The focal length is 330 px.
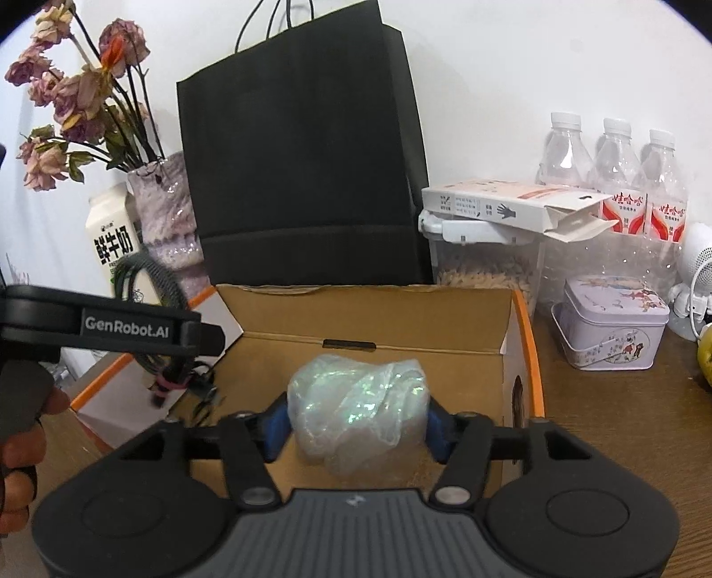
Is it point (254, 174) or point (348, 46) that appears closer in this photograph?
point (348, 46)

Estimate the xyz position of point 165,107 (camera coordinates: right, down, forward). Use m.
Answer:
(-0.306, -0.342, 0.379)

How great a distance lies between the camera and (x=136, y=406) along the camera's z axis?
24.7 centimetres

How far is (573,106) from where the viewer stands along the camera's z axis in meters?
0.235

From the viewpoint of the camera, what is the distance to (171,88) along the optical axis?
35.8 centimetres

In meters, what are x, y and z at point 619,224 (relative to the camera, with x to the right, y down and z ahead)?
(0.260, -0.096, 0.240)

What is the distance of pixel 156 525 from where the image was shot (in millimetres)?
41

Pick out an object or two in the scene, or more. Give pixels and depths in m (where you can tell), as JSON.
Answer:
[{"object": "tin", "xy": [610, 325], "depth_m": 0.217}, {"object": "black paper bag", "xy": [303, 169], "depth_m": 0.266}, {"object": "flat carton", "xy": [512, 205], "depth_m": 0.211}, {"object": "clear container", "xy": [485, 262]}]

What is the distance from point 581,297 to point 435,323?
0.450 feet

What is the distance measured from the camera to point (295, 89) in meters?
0.227

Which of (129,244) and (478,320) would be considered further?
(129,244)

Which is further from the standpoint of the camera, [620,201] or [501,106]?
[501,106]

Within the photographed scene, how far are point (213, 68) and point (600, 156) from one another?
40.7cm

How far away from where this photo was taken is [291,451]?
0.756ft

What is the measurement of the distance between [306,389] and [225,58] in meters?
0.328

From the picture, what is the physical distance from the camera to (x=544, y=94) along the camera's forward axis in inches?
9.53

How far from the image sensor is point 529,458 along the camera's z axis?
0.066m

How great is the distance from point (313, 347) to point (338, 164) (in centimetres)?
18.4
